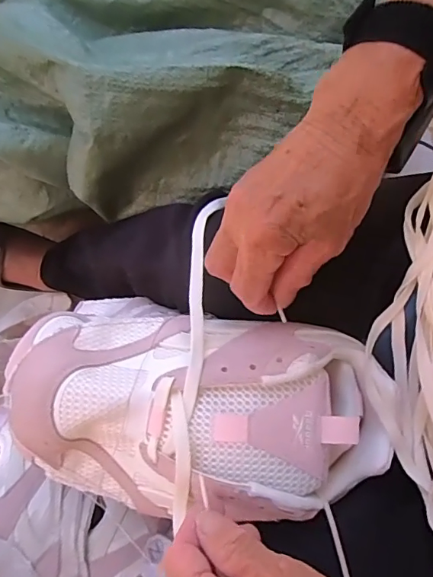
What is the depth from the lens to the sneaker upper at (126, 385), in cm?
29.0
